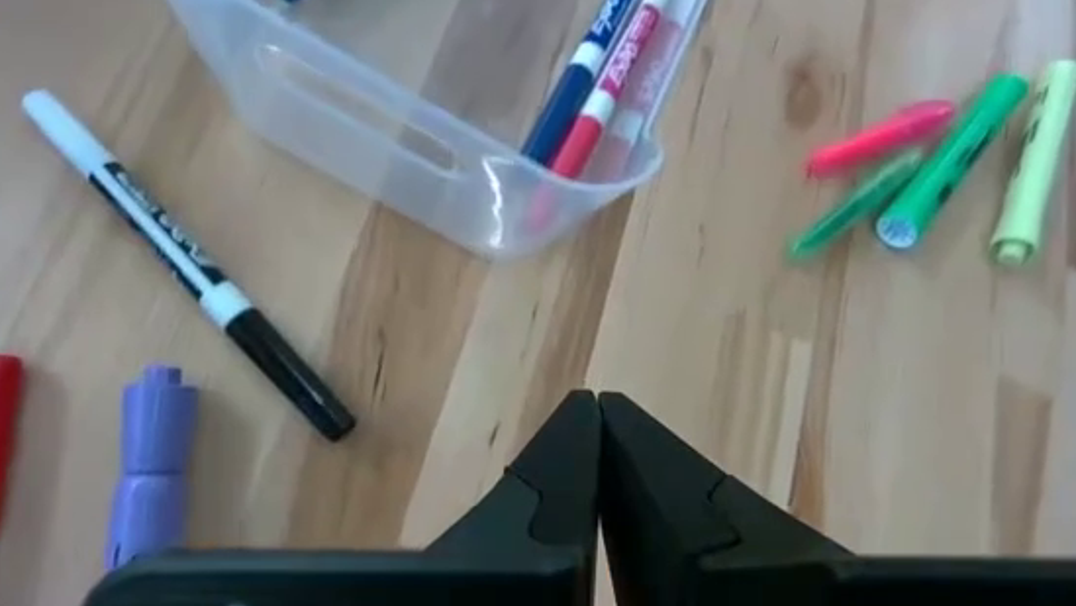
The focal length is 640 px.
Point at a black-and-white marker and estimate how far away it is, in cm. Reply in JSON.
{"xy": [191, 271], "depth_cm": 18.4}
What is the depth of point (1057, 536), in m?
0.27
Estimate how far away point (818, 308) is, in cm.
25.7
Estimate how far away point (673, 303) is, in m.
0.24
